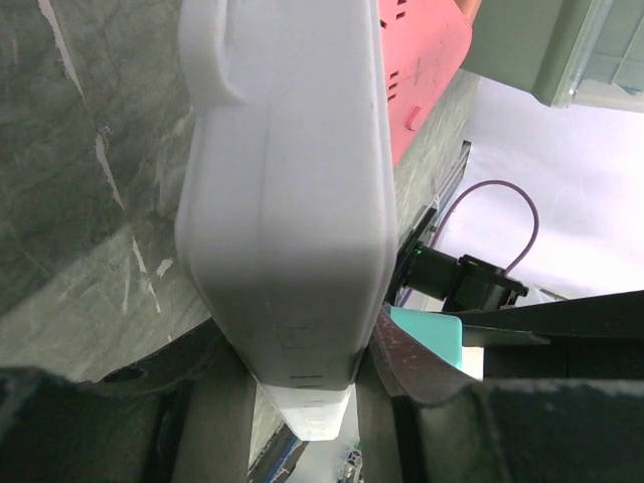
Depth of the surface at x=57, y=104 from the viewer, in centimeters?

It's roughly 11.5 centimeters from the lens.

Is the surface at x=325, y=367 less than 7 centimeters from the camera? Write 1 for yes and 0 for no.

0

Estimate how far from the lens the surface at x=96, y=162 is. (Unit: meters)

Roughly 0.131 meters.

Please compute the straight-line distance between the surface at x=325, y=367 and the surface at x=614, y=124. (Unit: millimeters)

It's about 700 millimeters.

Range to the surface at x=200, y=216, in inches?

It's roughly 2.5 inches from the lens.

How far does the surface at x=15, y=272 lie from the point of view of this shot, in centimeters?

Around 12.2 centimeters.

